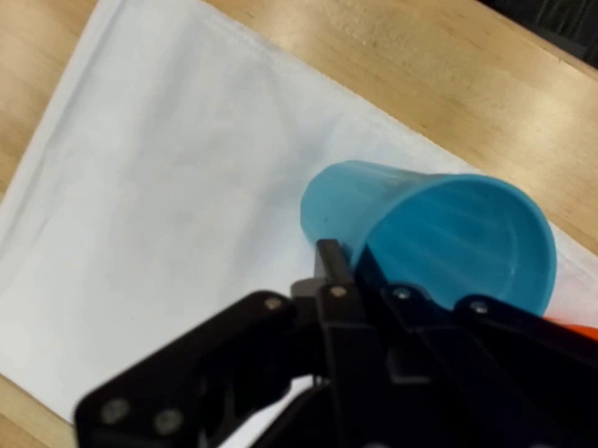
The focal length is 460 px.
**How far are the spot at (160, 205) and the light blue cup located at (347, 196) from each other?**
Around 152 mm.

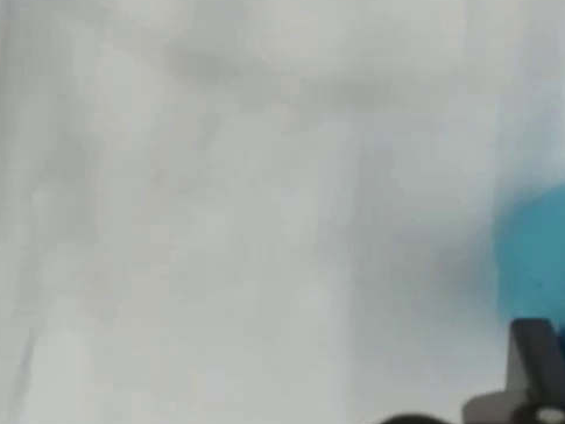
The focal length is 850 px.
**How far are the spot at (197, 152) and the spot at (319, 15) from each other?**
Around 52 mm.

